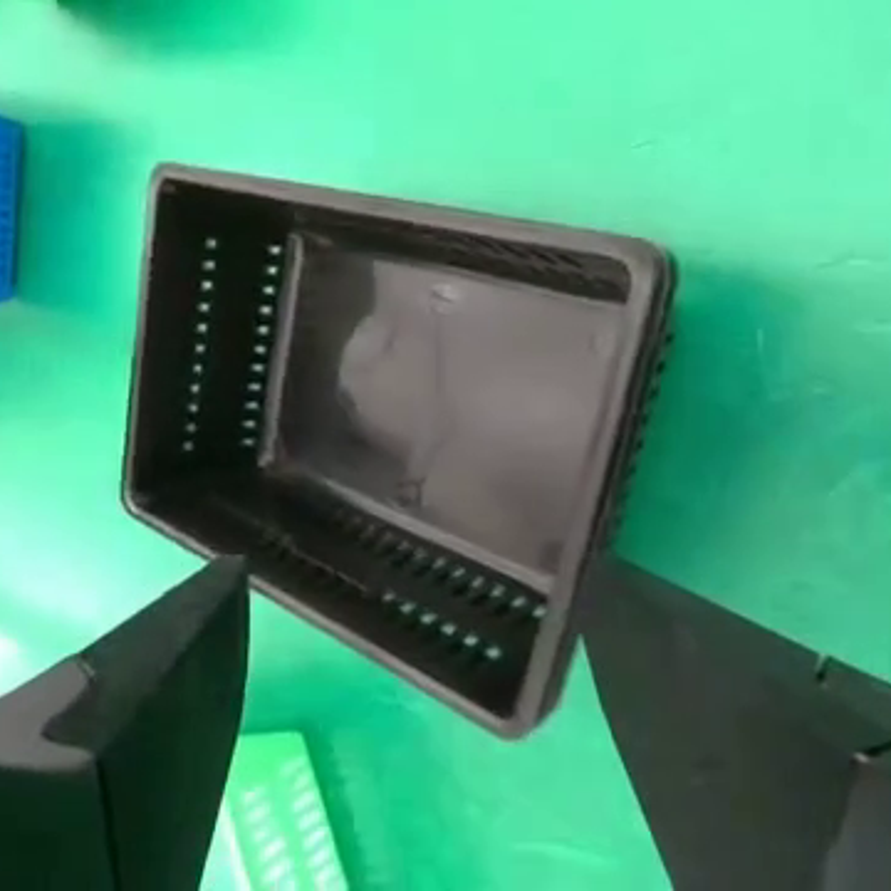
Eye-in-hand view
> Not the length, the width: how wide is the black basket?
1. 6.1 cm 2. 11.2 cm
2
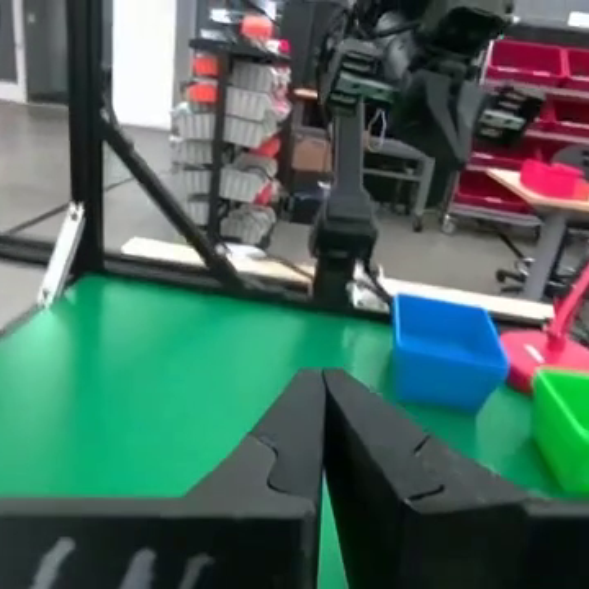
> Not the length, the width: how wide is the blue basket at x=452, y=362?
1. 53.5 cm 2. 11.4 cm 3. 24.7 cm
2
